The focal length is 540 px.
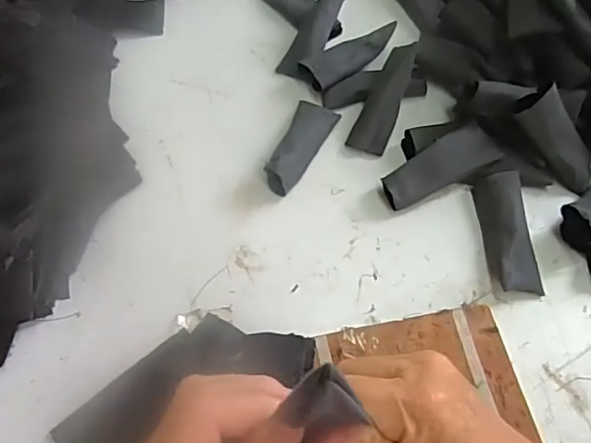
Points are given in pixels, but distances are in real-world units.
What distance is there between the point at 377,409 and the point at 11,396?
30.4 cm

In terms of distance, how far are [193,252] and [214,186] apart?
0.068 m

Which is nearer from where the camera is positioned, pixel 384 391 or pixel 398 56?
pixel 384 391

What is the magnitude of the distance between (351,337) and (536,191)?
22.2 centimetres

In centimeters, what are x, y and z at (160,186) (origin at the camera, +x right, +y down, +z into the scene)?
(-12.2, -3.1, 48.8)

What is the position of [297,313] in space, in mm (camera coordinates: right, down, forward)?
(2, 74, 432)

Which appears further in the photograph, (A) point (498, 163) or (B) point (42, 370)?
(A) point (498, 163)

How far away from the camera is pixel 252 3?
604mm

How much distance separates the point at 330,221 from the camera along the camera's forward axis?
47.3 cm

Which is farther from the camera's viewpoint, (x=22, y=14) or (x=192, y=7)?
(x=192, y=7)

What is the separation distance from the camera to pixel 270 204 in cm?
48.1

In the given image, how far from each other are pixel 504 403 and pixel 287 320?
170mm

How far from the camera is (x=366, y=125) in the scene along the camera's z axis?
19.80 inches

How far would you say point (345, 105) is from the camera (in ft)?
1.754

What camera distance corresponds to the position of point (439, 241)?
18.32 inches

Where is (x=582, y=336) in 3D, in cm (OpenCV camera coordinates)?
(22.6, 9.1, 42.6)

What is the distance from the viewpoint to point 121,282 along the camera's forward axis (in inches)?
17.45

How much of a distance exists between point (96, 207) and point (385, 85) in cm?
28.0

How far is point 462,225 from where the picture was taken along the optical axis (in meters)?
0.472

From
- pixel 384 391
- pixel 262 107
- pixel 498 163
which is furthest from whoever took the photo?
pixel 262 107

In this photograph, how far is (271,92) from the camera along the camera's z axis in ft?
1.781

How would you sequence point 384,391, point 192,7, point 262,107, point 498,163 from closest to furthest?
point 384,391 < point 498,163 < point 262,107 < point 192,7
